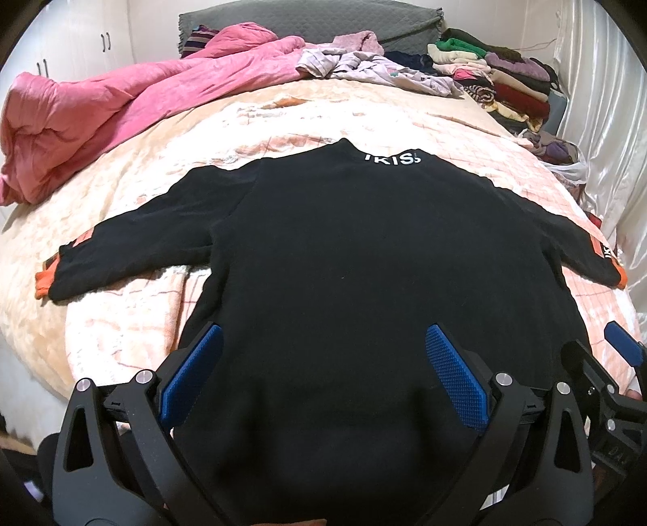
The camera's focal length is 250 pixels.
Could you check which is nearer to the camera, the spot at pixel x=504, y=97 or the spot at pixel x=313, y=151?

The spot at pixel x=313, y=151

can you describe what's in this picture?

a black long-sleeved top with orange cuffs is spread out on a bed, with a pink quilt and a pile of folded clothes behind it and black gripper arms with blue pads in front.

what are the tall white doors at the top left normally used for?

they close off a cupboard or wardrobe where things are stored.

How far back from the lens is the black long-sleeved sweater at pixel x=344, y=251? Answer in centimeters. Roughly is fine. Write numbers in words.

Twenty-two centimetres

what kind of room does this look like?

a bedroom

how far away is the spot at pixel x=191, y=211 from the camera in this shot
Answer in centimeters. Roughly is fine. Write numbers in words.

Twenty-five centimetres

